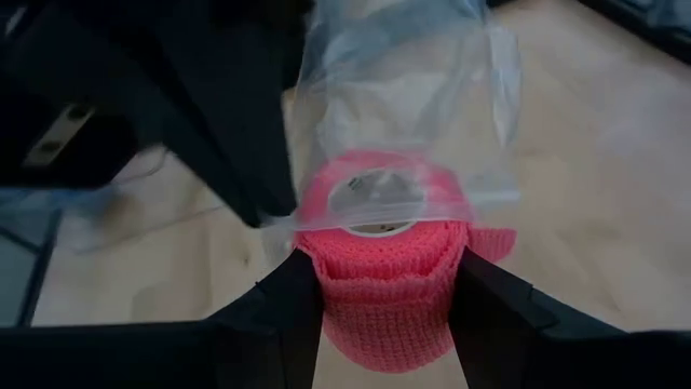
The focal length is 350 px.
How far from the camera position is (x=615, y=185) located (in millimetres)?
298

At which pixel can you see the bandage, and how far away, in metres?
(385, 283), 0.085 metres

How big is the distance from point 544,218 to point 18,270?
0.575m

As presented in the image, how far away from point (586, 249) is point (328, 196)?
26.3 centimetres

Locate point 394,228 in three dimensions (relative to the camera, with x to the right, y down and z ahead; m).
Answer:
(0.012, 0.009, 0.095)

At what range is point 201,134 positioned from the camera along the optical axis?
0.101 meters

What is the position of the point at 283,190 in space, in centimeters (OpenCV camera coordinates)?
(-1.8, -0.2, 9.8)

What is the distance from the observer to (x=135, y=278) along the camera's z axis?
368mm

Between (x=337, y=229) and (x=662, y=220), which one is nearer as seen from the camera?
(x=337, y=229)

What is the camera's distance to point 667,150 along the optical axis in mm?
304

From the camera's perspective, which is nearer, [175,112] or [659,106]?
[175,112]

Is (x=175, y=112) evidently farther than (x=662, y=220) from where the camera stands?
No

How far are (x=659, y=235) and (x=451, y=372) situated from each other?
191 mm

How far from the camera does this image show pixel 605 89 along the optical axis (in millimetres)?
357

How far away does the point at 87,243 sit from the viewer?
41.1 centimetres

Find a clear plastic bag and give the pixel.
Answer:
(416, 88)

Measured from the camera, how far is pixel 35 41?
96 mm

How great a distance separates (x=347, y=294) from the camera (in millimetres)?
87

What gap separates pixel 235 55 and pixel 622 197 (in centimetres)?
32.6
